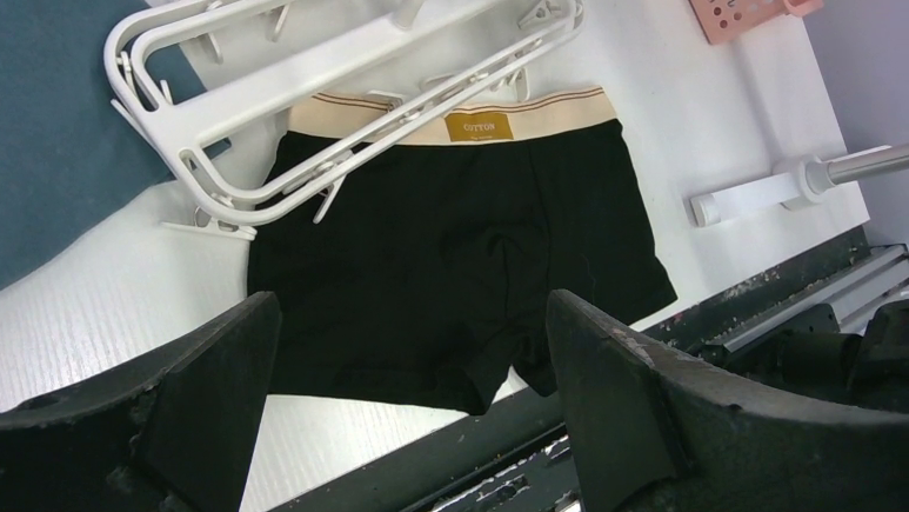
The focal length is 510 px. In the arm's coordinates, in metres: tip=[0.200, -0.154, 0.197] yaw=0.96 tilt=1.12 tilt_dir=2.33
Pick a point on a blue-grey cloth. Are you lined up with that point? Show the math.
Blue-grey cloth: pixel (34, 161)
Going straight down, the gripper lands at: (299, 322)
Error right in the picture ≈ -0.141 m
Error up in the picture ≈ 0.078 m
Picture right, in the arm's axes = (cos(yaw), sin(yaw)) = (cos(0.96), sin(0.96)) = (0.574, 0.819)
Picture up, in the arm's axes = (-sin(yaw), cos(yaw)) = (-0.819, 0.574)
Move = error right * picture right + error up * picture up = -0.141 * (0.574, 0.819) + 0.078 * (-0.819, 0.574) = (-0.145, -0.071) m
New position = tip + move = (0.200, -0.154) + (-0.145, -0.071) = (0.055, -0.225) m
Length of the move = sqrt((-0.145)^2 + (-0.071)^2) = 0.161 m
Lined up (within 0.02 m)? 0.161 >= 0.02, so no
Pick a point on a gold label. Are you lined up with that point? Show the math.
Gold label: pixel (485, 126)
Going straight down, the gripper lands at: (299, 322)
Error right in the picture ≈ 0.139 m
Error up in the picture ≈ 0.152 m
Picture right, in the arm's axes = (cos(yaw), sin(yaw)) = (cos(0.96), sin(0.96)) = (0.574, 0.819)
Picture up, in the arm's axes = (-sin(yaw), cos(yaw)) = (-0.819, 0.574)
Move = error right * picture right + error up * picture up = 0.139 * (0.574, 0.819) + 0.152 * (-0.819, 0.574) = (-0.045, 0.201) m
New position = tip + move = (0.200, -0.154) + (-0.045, 0.201) = (0.155, 0.047) m
Length of the move = sqrt((-0.045)^2 + 0.201^2) = 0.206 m
Lined up (within 0.02 m)? 0.206 >= 0.02, so no
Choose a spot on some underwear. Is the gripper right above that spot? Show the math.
Underwear: pixel (488, 214)
Going straight down, the gripper lands at: (299, 322)
Error right in the picture ≈ 0.139 m
Error up in the picture ≈ 0.082 m
Picture right, in the arm's axes = (cos(yaw), sin(yaw)) = (cos(0.96), sin(0.96)) = (0.574, 0.819)
Picture up, in the arm's axes = (-sin(yaw), cos(yaw)) = (-0.819, 0.574)
Move = error right * picture right + error up * picture up = 0.139 * (0.574, 0.819) + 0.082 * (-0.819, 0.574) = (0.013, 0.161) m
New position = tip + move = (0.200, -0.154) + (0.013, 0.161) = (0.213, 0.007) m
Length of the move = sqrt(0.013^2 + 0.161^2) = 0.162 m
Lined up (within 0.02 m)? 0.162 >= 0.02, so no
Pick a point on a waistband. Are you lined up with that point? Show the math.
Waistband: pixel (328, 114)
Going straight down, the gripper lands at: (299, 322)
Error right in the picture ≈ 0.014 m
Error up in the picture ≈ 0.140 m
Picture right, in the arm's axes = (cos(yaw), sin(yaw)) = (cos(0.96), sin(0.96)) = (0.574, 0.819)
Picture up, in the arm's axes = (-sin(yaw), cos(yaw)) = (-0.819, 0.574)
Move = error right * picture right + error up * picture up = 0.014 * (0.574, 0.819) + 0.140 * (-0.819, 0.574) = (-0.107, 0.092) m
New position = tip + move = (0.200, -0.154) + (-0.107, 0.092) = (0.093, -0.062) m
Length of the move = sqrt((-0.107)^2 + 0.092^2) = 0.141 m
Lined up (within 0.02 m)? 0.141 >= 0.02, so no
